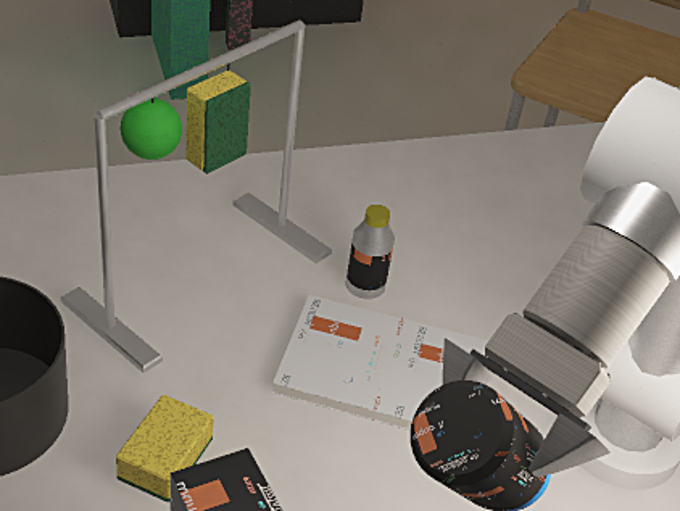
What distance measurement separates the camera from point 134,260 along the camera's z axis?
1.390 m

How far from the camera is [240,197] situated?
1.492 meters

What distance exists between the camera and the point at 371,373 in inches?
49.74

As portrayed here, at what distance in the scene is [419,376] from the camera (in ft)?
4.161

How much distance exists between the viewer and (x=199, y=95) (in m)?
1.161

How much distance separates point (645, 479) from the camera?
1186 mm

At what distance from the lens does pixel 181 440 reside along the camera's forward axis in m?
1.127

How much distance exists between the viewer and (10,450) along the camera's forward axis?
1.094m

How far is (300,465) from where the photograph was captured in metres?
1.172
